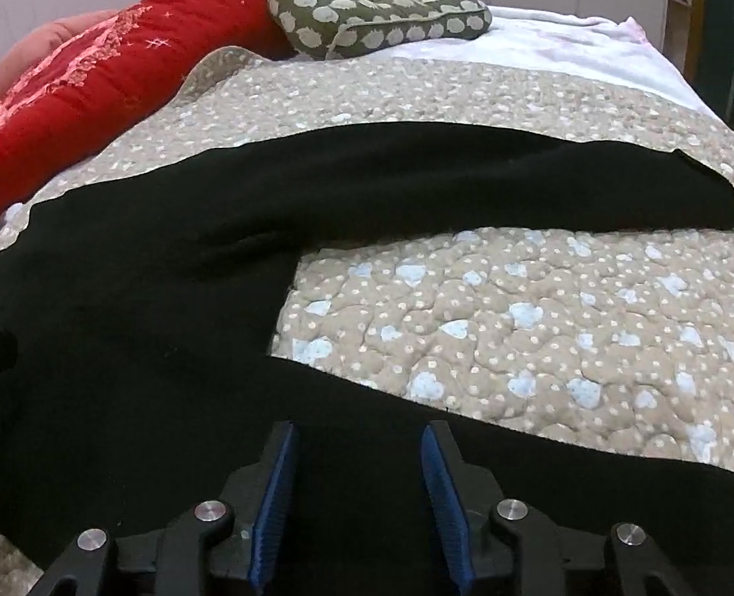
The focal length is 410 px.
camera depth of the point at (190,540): 0.061 m
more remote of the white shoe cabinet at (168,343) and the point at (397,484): Can't see any white shoe cabinet
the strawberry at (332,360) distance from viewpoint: No strawberry visible
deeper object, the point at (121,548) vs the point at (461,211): The point at (461,211)
